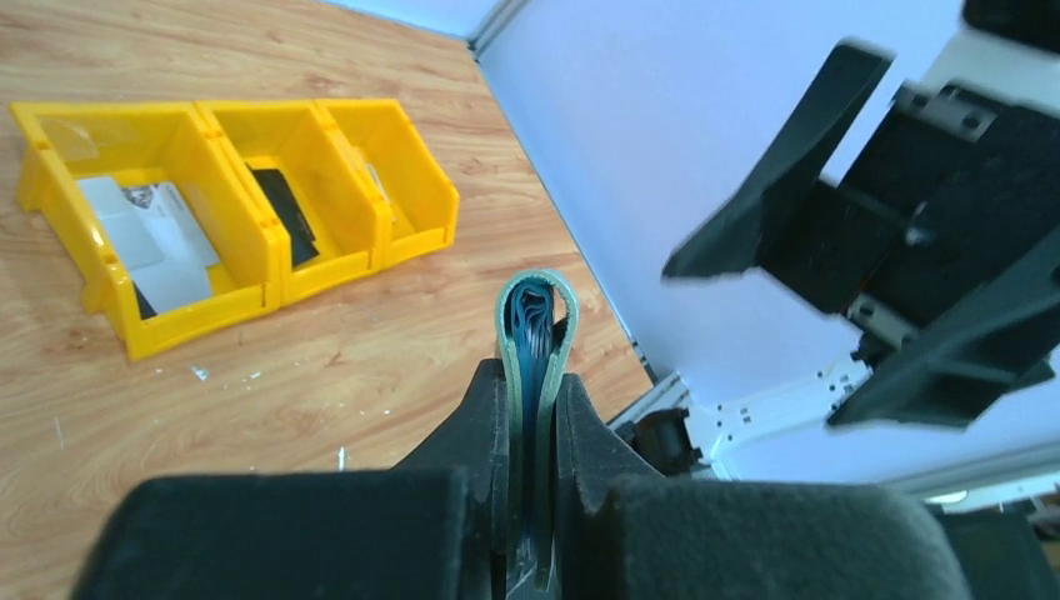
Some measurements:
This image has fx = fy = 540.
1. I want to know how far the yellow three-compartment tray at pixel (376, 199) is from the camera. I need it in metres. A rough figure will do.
Close to 0.54 m.
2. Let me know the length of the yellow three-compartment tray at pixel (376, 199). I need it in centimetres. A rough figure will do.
36 cm end to end.
